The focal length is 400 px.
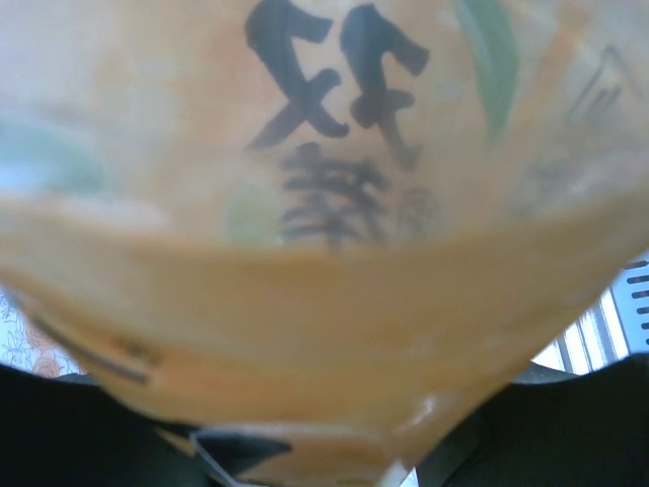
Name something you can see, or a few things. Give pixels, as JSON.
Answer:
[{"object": "amber bottle", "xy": [325, 255]}]

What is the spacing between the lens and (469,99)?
0.320 m

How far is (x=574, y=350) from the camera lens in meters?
0.291

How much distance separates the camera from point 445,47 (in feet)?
1.088

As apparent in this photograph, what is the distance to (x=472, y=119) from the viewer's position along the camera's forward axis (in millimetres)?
321

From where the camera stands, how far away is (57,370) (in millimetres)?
340

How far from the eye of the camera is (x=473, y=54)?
1.067ft
